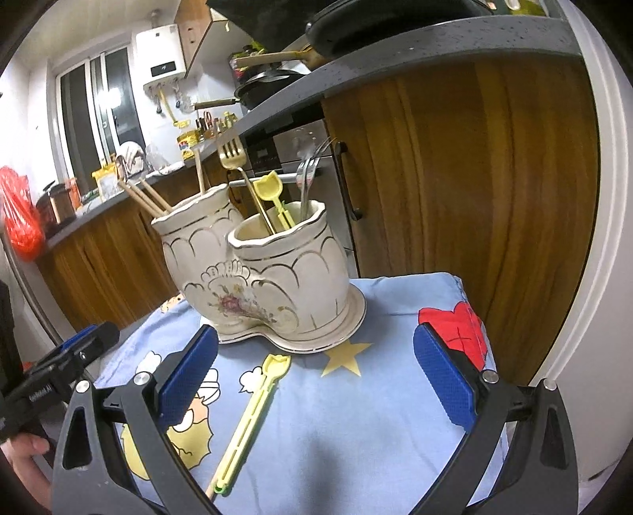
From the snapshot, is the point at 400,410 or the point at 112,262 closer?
the point at 400,410

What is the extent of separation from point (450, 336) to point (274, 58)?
731 millimetres

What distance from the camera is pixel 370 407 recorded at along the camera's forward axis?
0.149 m

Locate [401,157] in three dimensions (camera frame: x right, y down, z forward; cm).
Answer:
(13.1, -15.2, 32.4)

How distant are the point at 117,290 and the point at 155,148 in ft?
3.360

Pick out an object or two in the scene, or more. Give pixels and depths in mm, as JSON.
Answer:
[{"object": "cream two-cup ceramic utensil holder", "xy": [260, 273], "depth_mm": 166}, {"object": "yellow utensil", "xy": [249, 420], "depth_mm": 158}, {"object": "blue cartoon cloth", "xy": [356, 415], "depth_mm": 146}, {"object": "yellow spoon", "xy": [271, 190], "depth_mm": 213}, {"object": "gold fork", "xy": [234, 157], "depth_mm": 220}, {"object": "silver fork", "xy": [309, 174], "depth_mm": 195}]

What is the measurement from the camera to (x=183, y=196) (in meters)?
1.184

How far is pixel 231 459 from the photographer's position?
0.126 meters

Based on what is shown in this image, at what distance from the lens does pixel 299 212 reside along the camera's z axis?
0.688 ft

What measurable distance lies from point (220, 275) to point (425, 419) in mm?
190

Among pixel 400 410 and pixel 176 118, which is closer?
pixel 400 410

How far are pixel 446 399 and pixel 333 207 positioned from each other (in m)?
0.473

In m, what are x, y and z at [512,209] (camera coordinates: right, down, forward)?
(0.244, -0.062, 0.221)

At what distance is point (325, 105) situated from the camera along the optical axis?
1.247ft

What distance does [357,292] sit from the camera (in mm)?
233

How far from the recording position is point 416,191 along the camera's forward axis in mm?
336

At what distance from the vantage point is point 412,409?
0.136m
